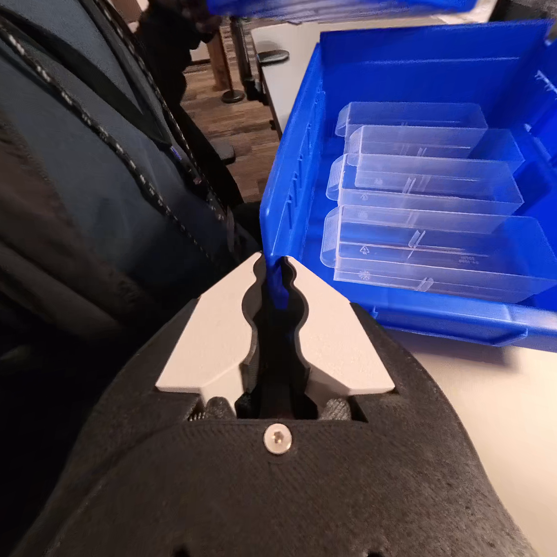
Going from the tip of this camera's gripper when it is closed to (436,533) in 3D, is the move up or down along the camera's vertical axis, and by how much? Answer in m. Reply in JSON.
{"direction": "down", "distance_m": 0.058}

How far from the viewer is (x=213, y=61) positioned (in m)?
2.41

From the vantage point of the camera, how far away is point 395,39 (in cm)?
23.4

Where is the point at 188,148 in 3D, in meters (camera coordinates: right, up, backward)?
(-0.117, 0.168, -0.304)

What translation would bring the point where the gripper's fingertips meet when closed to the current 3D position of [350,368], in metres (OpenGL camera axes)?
(0.023, -0.042, 0.083)

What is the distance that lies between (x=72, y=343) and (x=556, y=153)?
40.1cm

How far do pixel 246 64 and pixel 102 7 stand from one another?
0.43 m

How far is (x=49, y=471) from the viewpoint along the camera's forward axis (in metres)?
0.17

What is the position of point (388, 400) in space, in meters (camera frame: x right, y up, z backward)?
(0.029, -0.033, -0.062)

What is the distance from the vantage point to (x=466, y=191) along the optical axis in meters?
0.22

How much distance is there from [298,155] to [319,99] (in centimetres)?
13.0

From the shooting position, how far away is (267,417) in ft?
0.54

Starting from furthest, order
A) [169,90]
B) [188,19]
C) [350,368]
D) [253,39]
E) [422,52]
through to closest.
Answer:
[253,39] → [169,90] → [188,19] → [422,52] → [350,368]

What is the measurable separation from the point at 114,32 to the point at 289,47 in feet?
1.60

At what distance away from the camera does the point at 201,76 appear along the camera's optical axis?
2919mm

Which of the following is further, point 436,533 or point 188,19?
point 188,19

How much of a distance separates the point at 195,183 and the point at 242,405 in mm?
233

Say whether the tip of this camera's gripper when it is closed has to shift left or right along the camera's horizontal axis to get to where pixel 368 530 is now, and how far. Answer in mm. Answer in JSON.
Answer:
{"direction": "right", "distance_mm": 17}

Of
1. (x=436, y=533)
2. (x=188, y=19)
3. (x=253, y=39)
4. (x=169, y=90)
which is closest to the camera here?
(x=436, y=533)

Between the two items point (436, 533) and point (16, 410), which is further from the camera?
point (16, 410)

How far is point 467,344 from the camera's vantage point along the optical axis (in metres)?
0.17

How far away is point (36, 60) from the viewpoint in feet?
0.43

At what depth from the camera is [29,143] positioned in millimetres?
135

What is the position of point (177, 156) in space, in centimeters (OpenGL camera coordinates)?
(-10.8, 13.0, -24.9)

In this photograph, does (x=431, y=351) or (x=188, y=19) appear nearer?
(x=431, y=351)

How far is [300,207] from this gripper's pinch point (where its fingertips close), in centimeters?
6.2

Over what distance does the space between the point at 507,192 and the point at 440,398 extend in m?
0.24
